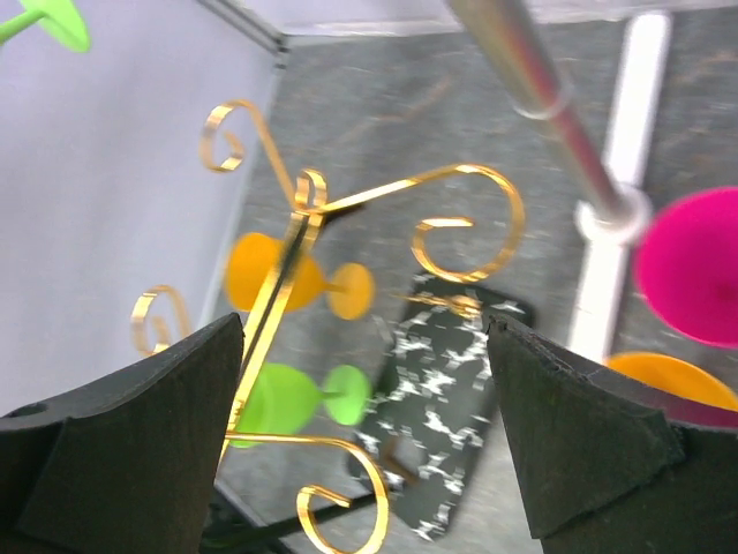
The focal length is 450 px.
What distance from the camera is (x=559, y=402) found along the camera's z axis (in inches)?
3.76

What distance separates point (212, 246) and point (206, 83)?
28.0cm

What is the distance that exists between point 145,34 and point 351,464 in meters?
0.68

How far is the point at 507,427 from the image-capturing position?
0.13 m

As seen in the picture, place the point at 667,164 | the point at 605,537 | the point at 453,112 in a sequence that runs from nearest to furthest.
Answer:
the point at 605,537
the point at 667,164
the point at 453,112

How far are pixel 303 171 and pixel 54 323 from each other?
44.4cm

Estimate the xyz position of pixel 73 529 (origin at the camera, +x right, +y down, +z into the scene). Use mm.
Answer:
(-45, 39, 69)

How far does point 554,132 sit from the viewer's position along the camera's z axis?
0.22 metres

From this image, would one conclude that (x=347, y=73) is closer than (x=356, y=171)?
No

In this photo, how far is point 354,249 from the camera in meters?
0.62

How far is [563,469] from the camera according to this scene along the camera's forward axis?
9.4cm

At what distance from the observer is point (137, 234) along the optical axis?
0.73m

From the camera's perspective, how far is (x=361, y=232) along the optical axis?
616 millimetres

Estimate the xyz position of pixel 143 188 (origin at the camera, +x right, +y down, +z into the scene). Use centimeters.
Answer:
(-36.2, -14.4, 71.9)

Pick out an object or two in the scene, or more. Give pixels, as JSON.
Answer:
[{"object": "gold scrolls", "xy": [302, 191]}]

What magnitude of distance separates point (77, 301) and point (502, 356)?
29.22 inches

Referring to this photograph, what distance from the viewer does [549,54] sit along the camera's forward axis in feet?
0.62

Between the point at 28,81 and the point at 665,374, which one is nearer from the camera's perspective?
the point at 665,374
